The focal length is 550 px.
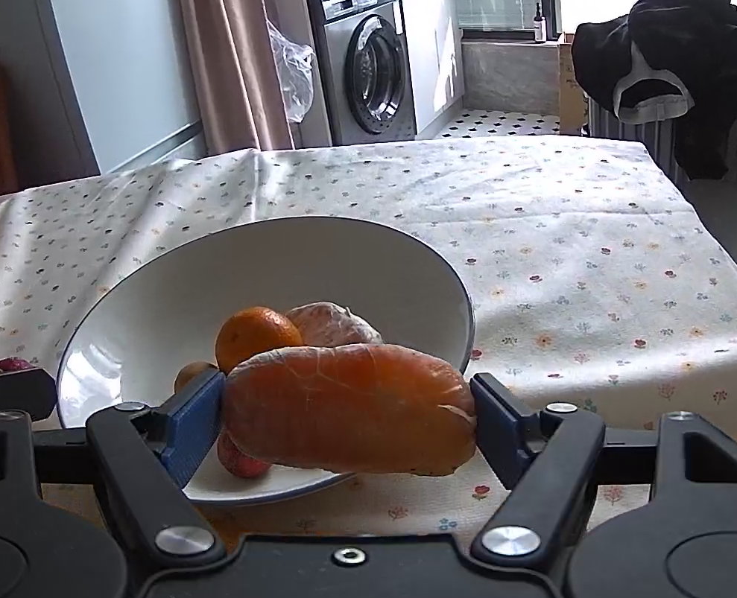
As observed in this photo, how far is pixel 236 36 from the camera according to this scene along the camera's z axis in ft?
3.925

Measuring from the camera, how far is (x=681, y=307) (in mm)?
287

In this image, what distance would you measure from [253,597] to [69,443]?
0.172 feet

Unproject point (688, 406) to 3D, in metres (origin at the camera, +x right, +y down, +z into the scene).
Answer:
(0.147, 0.052, 0.223)

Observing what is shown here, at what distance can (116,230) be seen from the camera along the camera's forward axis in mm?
458

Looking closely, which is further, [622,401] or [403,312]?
[403,312]

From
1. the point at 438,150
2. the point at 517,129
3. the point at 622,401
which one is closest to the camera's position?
the point at 622,401

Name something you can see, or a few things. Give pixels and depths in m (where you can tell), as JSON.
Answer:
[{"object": "peeled orange", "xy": [349, 412], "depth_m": 0.126}, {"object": "small tan fruit", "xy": [194, 374]}]

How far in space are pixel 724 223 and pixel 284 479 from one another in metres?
0.994

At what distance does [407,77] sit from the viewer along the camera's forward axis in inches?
83.20

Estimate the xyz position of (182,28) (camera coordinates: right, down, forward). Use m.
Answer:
(-0.433, -0.623, 1.130)

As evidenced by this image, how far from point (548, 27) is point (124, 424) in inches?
113.68

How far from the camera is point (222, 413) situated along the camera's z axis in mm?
130

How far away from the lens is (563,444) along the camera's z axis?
0.276 feet

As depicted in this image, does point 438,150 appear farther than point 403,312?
Yes

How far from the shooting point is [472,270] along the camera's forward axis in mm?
344

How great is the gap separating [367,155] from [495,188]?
0.143m

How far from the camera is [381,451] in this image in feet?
0.411
